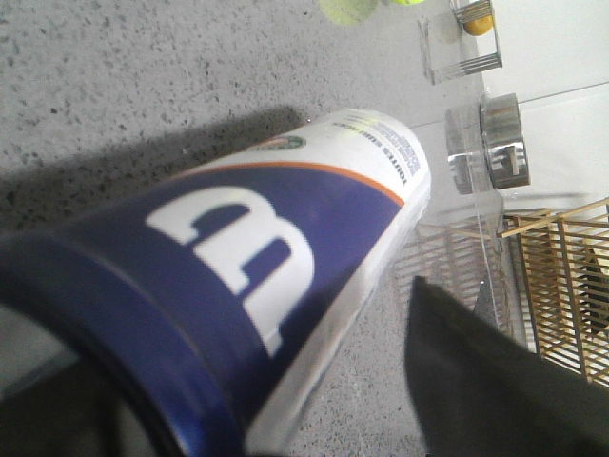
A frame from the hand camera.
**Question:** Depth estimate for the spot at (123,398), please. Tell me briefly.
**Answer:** Depth: 7 cm.

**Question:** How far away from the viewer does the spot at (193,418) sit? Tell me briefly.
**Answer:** Close to 7 cm.

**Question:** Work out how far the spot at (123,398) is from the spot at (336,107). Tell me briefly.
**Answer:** 28 cm or so.

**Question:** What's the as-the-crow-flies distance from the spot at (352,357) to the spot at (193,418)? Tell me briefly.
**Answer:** About 23 cm apart.

